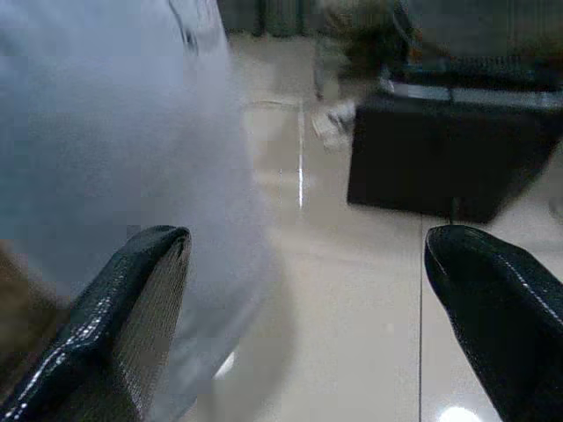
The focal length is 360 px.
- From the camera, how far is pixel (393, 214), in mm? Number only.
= 951
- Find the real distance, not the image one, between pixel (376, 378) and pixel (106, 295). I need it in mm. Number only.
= 676
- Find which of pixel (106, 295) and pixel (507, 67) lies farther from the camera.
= pixel (507, 67)
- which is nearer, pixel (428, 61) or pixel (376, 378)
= pixel (376, 378)
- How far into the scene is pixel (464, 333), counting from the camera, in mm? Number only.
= 86
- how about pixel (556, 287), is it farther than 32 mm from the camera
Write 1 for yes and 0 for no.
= 1
